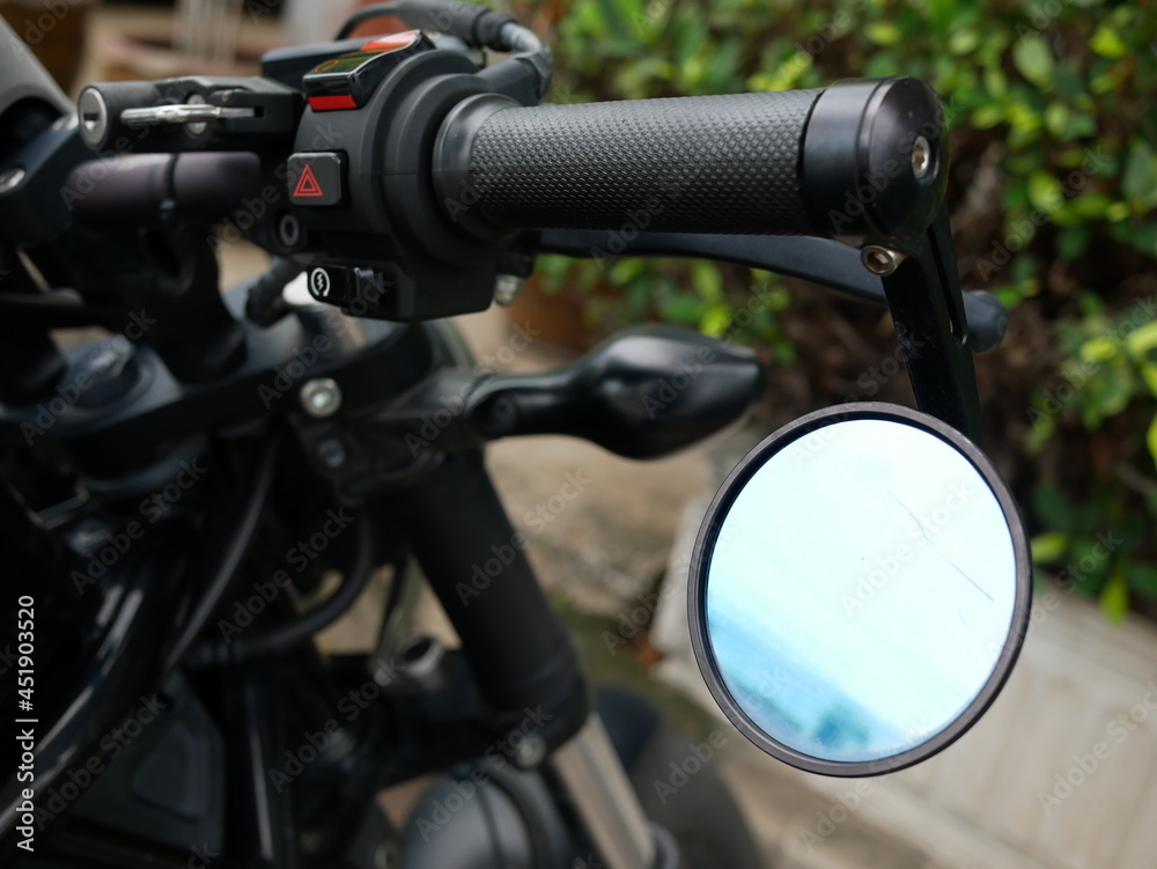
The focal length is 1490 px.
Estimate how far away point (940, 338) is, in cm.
34.6
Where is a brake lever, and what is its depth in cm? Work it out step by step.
Location: (778, 260)
Edge pixels: (542, 233), (1007, 313)
Apparent size = sqrt((1007 - 542)**2 + (313 - 233)**2) = 472 px
Actual size ~ 13.5 cm
Distance from the camera = focal length * actual size / apparent size = 1490 * 13.5 / 472 = 42.6 cm
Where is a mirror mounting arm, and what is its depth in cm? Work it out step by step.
Location: (930, 324)
Edge pixels: (909, 241), (977, 444)
Apparent size = sqrt((977 - 909)**2 + (444 - 241)**2) = 214 px
Actual size ~ 5.0 cm
Distance from the camera = focal length * actual size / apparent size = 1490 * 5.0 / 214 = 34.8 cm
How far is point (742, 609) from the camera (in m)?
0.371
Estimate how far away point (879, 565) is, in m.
0.361
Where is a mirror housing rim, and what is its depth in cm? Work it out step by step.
Location: (712, 537)
Edge pixels: (830, 773), (882, 402)
Apparent size = sqrt((882 - 830)**2 + (773 - 402)**2) = 375 px
Actual size ~ 8.6 cm
Distance from the camera = focal length * actual size / apparent size = 1490 * 8.6 / 375 = 34.2 cm
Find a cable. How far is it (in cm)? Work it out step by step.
Location: (229, 555)
Edge pixels: (167, 671), (278, 442)
Apparent size = sqrt((278 - 167)**2 + (671 - 442)**2) = 254 px
Actual size ~ 9.0 cm
Distance from the camera = focal length * actual size / apparent size = 1490 * 9.0 / 254 = 52.8 cm
